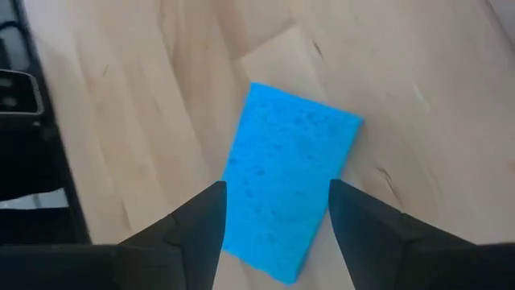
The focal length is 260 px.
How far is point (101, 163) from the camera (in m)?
0.23
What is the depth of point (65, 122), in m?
0.25
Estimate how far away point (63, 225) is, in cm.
25.2
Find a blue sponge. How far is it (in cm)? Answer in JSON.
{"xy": [295, 134], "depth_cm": 14.0}
